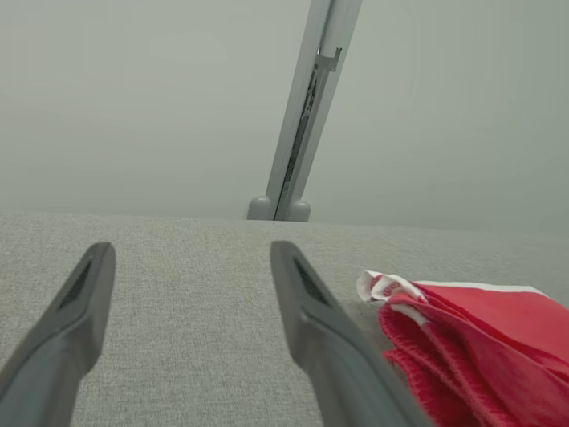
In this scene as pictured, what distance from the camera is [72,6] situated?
19.74 inches

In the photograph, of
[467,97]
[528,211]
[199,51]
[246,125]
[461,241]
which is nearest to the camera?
[461,241]

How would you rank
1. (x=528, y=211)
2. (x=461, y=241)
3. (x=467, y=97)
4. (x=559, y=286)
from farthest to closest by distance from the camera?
(x=528, y=211), (x=467, y=97), (x=461, y=241), (x=559, y=286)

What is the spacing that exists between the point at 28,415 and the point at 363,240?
1.233 ft

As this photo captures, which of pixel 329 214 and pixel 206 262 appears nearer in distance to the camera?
pixel 206 262

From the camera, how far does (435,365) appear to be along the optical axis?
0.212 meters

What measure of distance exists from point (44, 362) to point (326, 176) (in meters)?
0.714

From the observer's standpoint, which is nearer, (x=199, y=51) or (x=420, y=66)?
(x=199, y=51)

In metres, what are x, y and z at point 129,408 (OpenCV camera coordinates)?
(-0.074, 0.096, 0.178)

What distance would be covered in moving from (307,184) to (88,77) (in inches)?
16.47

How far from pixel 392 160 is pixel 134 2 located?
1.684 ft

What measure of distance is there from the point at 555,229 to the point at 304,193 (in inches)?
23.38

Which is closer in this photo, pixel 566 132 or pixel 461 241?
pixel 461 241

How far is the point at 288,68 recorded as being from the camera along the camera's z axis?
0.642 meters

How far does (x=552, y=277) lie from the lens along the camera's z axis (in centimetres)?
41.7

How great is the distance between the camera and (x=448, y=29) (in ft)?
2.217

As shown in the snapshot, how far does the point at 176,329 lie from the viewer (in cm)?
23.1

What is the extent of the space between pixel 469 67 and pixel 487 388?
64.8 centimetres

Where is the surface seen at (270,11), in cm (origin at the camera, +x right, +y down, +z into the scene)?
(-2.0, -29.6, 59.2)

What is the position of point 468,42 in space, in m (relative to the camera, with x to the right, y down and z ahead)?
(0.288, -0.273, 0.696)

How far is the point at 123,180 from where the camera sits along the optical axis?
649 mm

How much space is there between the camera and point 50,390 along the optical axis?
57mm

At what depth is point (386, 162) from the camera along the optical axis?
774 millimetres
